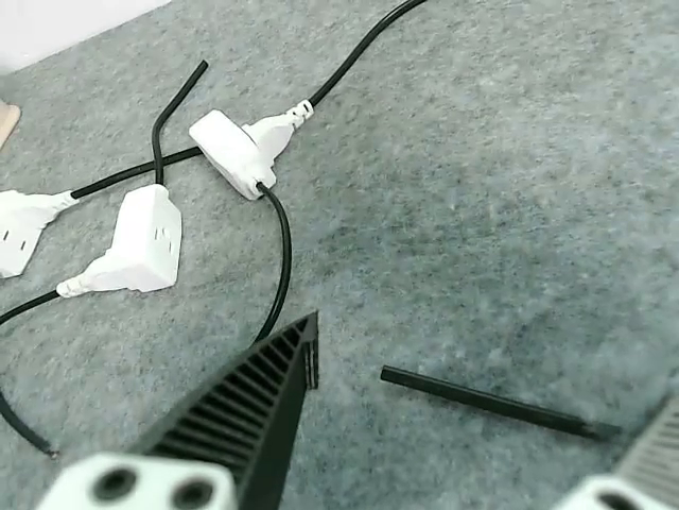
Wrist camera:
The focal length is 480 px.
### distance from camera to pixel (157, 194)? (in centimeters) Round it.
24 centimeters.

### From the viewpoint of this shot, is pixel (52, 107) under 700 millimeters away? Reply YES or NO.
YES.

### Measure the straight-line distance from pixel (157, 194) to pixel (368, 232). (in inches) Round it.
4 inches.

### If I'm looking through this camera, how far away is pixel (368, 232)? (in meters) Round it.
0.21 meters.

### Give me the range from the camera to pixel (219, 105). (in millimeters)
303 millimeters.

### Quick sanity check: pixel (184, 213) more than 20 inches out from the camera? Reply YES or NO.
NO.

